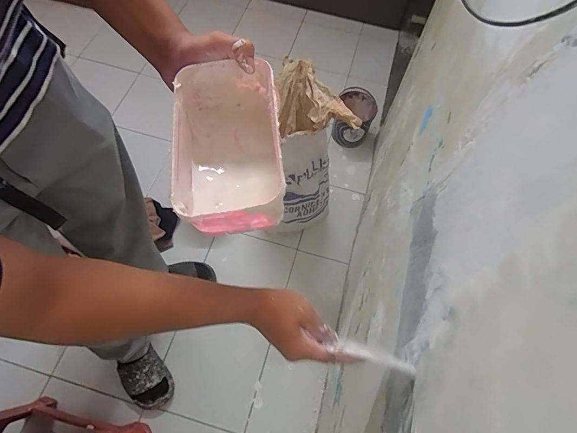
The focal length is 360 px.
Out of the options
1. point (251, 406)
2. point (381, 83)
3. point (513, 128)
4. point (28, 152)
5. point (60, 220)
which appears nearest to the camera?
point (513, 128)

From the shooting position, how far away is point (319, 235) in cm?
134.4

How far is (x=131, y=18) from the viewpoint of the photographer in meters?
0.41

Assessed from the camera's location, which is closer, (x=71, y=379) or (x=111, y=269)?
(x=111, y=269)

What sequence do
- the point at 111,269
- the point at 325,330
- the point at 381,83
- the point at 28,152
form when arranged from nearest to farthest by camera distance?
the point at 111,269, the point at 325,330, the point at 28,152, the point at 381,83

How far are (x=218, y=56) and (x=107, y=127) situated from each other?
435 millimetres

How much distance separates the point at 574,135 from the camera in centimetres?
26.2

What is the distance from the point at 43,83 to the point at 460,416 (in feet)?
2.21

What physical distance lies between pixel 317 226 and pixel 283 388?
0.56 metres

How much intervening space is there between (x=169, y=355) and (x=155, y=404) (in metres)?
0.14

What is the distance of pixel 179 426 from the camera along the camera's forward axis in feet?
3.47

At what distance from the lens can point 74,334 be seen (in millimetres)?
345

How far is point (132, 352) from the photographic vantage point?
1.01m

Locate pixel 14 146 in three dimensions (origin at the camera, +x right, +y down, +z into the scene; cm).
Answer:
(-39.7, -10.1, 52.4)

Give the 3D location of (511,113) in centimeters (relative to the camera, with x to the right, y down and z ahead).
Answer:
(22.5, -10.4, 36.6)

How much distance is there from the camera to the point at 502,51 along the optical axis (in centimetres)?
43.0

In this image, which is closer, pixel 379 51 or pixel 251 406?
pixel 251 406

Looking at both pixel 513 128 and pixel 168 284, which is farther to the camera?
pixel 168 284

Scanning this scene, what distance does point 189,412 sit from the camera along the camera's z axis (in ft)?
3.51

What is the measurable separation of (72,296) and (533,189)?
16.64 inches

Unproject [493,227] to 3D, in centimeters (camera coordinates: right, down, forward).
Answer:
(18.7, 1.0, 33.1)

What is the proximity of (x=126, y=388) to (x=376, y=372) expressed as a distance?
73.1 cm

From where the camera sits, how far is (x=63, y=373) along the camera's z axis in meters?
1.10
